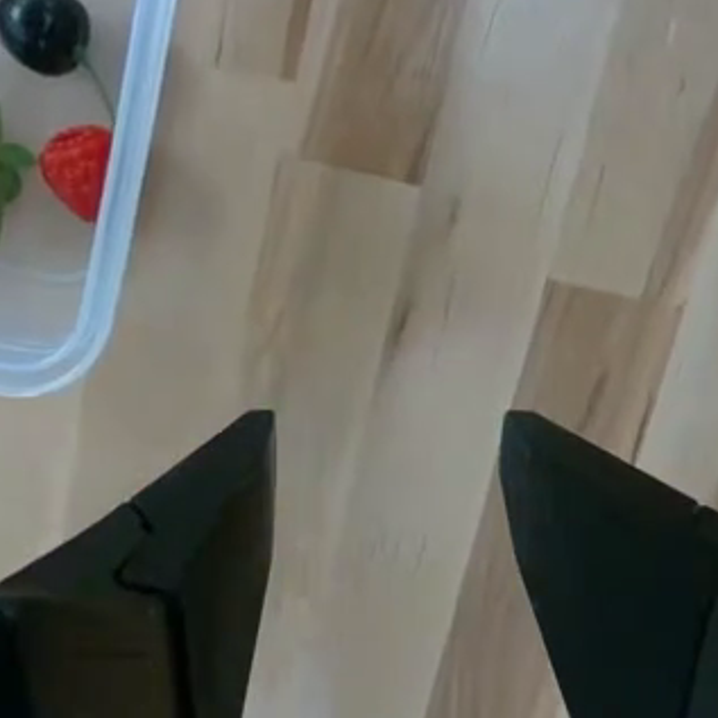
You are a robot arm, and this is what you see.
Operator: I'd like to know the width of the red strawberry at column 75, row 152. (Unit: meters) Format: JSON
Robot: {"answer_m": 0.018}
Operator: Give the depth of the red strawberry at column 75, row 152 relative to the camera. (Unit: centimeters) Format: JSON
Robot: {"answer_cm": 20.9}
